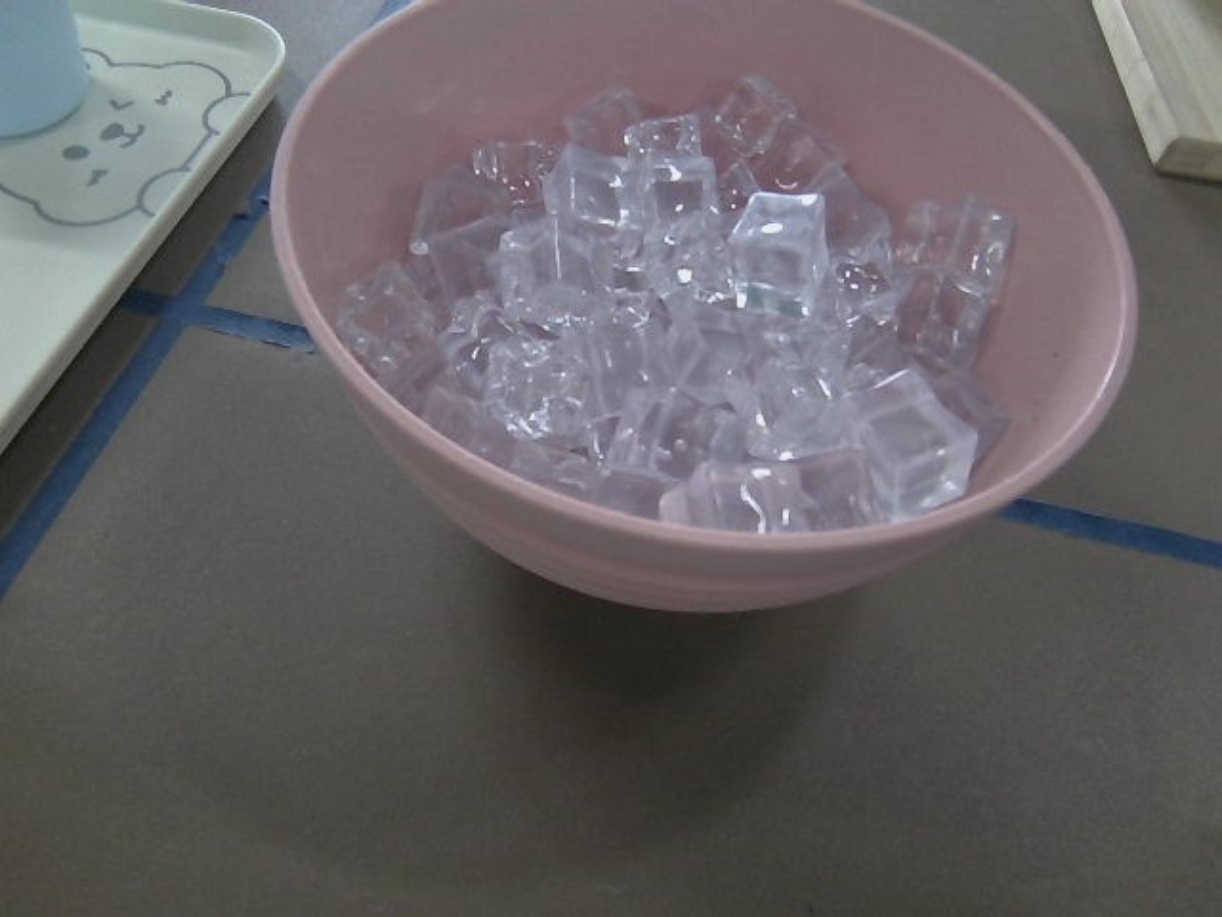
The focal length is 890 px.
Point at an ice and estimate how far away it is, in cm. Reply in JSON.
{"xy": [778, 247], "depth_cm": 23.0}
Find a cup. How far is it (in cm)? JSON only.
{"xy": [44, 77], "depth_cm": 32.6}
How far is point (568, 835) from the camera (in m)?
0.214
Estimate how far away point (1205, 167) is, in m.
0.393
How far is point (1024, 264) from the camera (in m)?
0.238
